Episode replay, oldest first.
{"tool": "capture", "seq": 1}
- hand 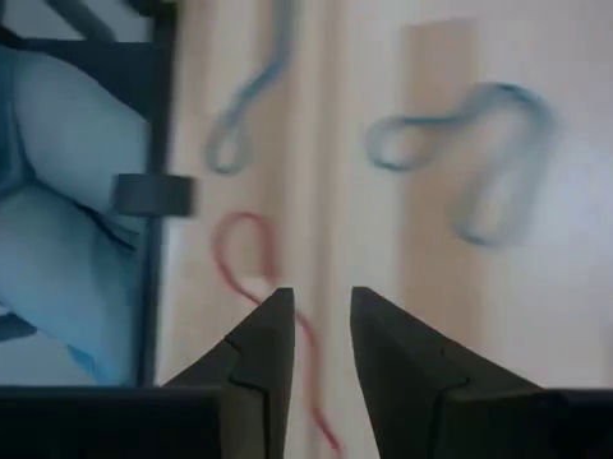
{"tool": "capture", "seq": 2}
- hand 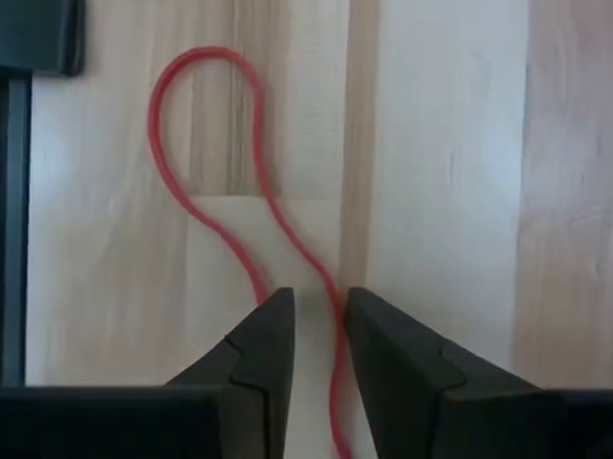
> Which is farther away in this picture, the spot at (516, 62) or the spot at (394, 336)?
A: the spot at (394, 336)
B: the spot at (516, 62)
B
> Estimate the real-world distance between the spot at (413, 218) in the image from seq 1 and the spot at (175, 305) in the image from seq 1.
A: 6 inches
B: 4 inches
A
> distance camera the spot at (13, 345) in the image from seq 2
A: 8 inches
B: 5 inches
B
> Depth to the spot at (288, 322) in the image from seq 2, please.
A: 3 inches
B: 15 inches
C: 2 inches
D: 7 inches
A
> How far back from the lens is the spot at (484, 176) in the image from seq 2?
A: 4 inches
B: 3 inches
A
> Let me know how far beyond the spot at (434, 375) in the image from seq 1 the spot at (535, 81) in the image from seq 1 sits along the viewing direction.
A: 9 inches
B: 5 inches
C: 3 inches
B
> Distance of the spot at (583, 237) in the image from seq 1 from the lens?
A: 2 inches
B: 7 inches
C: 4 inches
B
